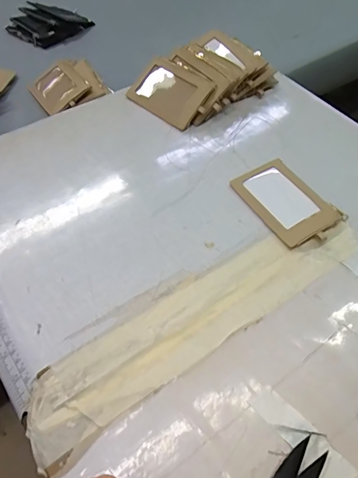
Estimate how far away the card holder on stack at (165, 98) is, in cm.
52.2
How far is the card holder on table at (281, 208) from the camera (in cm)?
43.0
